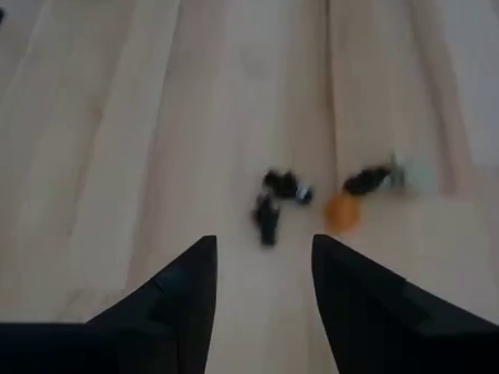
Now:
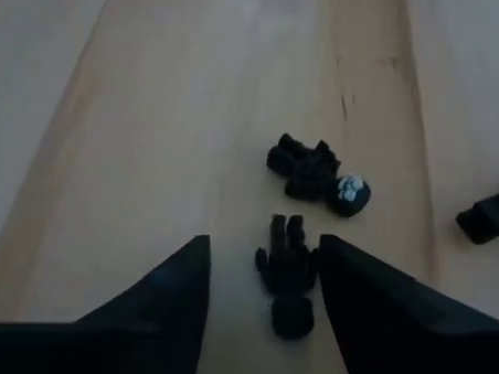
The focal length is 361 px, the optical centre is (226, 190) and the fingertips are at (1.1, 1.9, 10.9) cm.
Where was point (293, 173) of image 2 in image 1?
[276, 187]
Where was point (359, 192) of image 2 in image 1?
[306, 194]
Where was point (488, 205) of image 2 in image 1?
[358, 181]
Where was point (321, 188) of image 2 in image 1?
[291, 193]
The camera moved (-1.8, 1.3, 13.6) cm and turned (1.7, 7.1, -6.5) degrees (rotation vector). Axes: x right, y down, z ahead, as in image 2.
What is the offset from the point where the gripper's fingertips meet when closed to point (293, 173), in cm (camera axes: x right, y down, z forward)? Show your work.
Match in image 1: (276, 187)
Lens distortion: small
Corrected for the turn = (276, 187) rotated by (-1.7, -7.1, 6.5) degrees = (230, 201)
Shift in x = 230 - 293 = -63 px
Pixels from centre = 230 - 226 = 4 px
Depth = (focal length × move right - pixels from centre × move ahead) / shift = (361 × (-1.8) - 4 × 13.6) / (-63) = (-649.8 - 54.4) / (-63) = -704.2 / (-63) = 11.2 cm
Right of the camera = (x - centre x) × depth / focal length = (293 - 226) × 11.2 / 361 = 2.1 cm
Down from the camera = (y - centre y) × depth / focal length = (173 - 190) × 11.2 / 361 = -0.5 cm
From the fingertips = (right, down, depth) - fingertips = (2.1, -0.5, 11.2) - (1.1, 1.9, 10.9) = (1.0, -2.4, 0.3) cm
Between the fingers? no
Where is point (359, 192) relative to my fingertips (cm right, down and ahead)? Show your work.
Match in image 1: (306, 194)
Lens distortion: small
Corrected for the turn = (306, 194) rotated by (-1.7, -7.1, 6.5) degrees = (259, 211)
Shift in x = 259 - 359 = -100 px
Pixels from centre = 259 - 226 = 33 px
Depth = (focal length × move right - pixels from centre × move ahead) / shift = (361 × (-1.8) - 33 × 13.6) / (-100) = (-649.8 - 448.8) / (-100) = -1098.6 / (-100) = 11.0 cm
Right of the camera = (x - centre x) × depth / focal length = (359 - 226) × 11.0 / 361 = 4.1 cm
Down from the camera = (y - centre y) × depth / focal length = (192 - 190) × 11.0 / 361 = 0.1 cm
From the fingertips = (right, down, depth) - fingertips = (4.1, 0.1, 11.0) - (1.1, 1.9, 10.9) = (3.0, -1.8, 0.1) cm
Between the fingers? maybe
